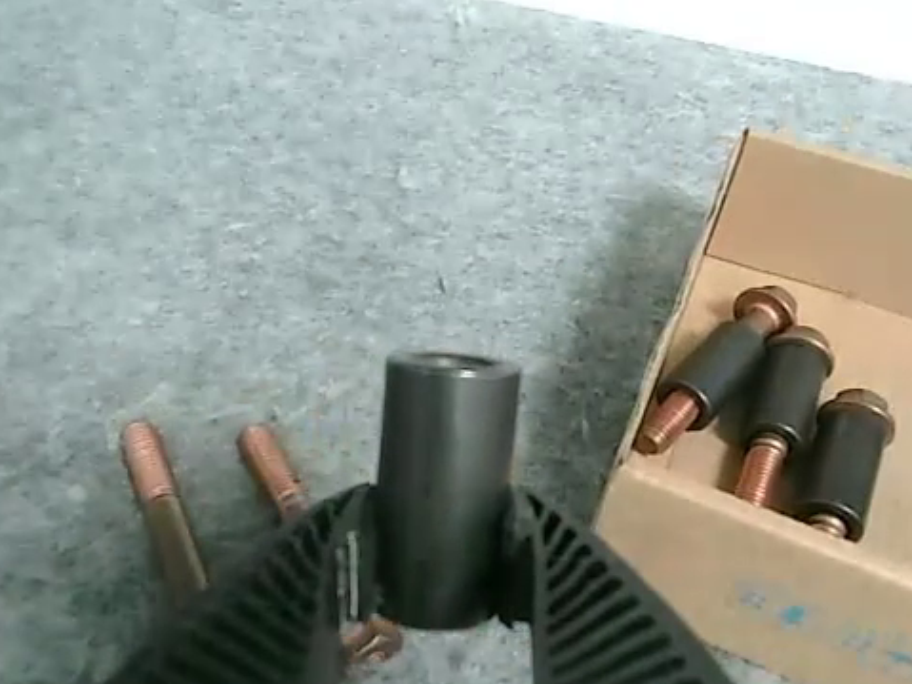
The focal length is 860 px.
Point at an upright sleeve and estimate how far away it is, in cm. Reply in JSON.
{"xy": [446, 450], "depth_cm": 11.9}
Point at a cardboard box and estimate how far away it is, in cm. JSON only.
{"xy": [842, 564], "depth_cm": 16.7}
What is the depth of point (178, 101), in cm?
34.3
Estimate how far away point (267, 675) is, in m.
0.088
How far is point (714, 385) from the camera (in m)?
0.245
